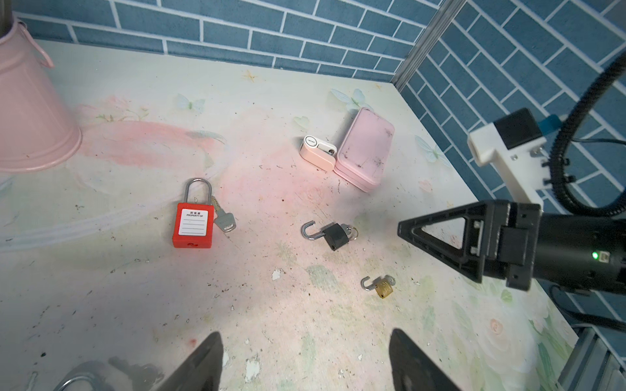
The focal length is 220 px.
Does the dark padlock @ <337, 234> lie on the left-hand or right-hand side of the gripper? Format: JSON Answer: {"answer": "right"}
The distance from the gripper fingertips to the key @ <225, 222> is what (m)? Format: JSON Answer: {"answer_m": 0.217}
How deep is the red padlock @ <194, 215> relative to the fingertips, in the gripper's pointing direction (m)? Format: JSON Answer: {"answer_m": 0.166}
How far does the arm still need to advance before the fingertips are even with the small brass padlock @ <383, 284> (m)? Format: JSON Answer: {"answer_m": 0.176}
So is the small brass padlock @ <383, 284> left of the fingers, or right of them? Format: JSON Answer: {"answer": "right"}
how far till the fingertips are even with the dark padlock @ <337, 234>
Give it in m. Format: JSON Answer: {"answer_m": 0.214}
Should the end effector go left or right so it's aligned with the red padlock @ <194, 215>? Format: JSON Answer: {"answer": "left"}
